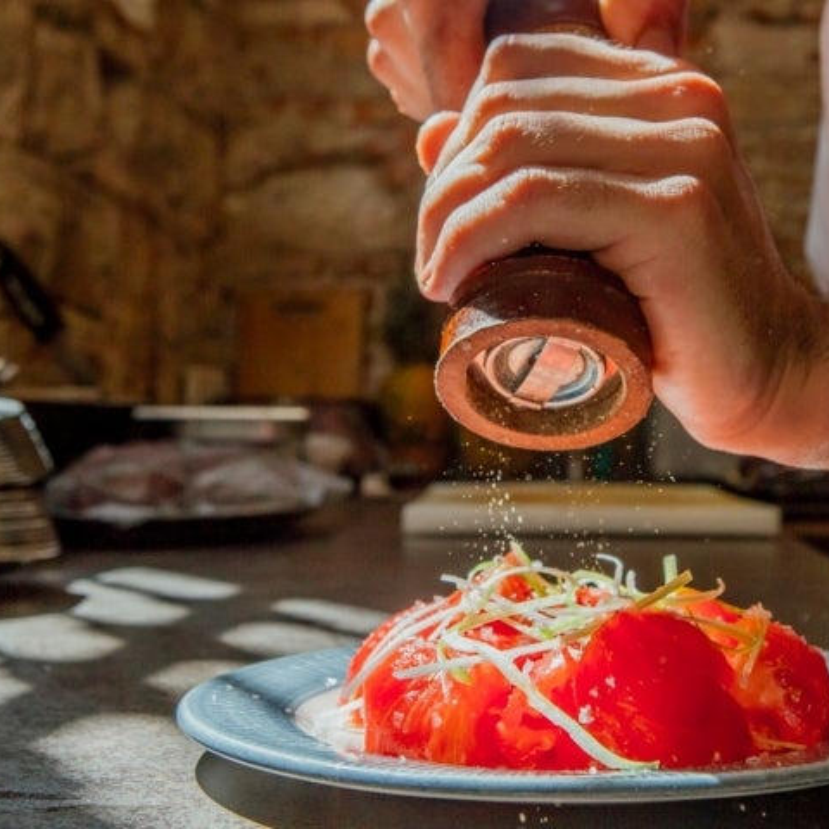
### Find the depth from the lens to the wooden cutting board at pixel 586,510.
1.42 m

